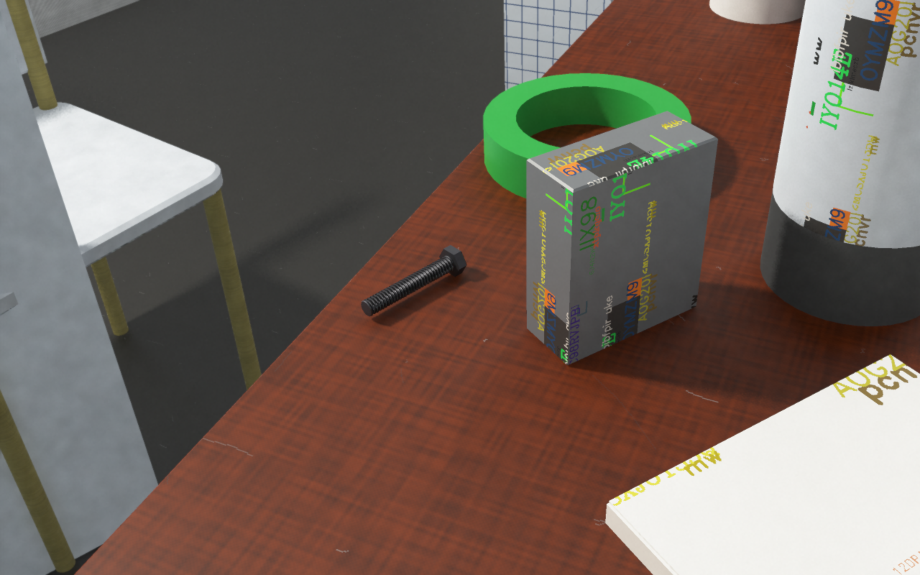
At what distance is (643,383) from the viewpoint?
386 millimetres

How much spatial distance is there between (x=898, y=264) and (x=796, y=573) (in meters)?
0.152

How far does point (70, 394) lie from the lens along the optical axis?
1253 mm

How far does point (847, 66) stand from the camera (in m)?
0.353

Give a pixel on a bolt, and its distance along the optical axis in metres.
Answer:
[416,280], 0.433 metres

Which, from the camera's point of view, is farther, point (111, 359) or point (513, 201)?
point (111, 359)

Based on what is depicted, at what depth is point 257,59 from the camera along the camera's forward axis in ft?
9.236

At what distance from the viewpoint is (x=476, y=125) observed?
7.943 feet

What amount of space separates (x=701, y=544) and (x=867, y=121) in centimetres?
16.9

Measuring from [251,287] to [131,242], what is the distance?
335 millimetres

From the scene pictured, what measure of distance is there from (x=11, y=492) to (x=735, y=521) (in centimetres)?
118.3

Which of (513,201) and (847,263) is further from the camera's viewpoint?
(513,201)

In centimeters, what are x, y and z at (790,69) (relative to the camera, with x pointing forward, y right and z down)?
(61.6, 21.1, -13.9)

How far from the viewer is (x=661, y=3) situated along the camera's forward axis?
0.717 metres

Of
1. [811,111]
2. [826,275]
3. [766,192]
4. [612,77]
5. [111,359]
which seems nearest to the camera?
[811,111]

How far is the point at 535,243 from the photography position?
0.383m

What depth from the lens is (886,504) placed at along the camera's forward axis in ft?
1.045

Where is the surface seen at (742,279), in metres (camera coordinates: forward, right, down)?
(0.439, 0.128, -0.004)
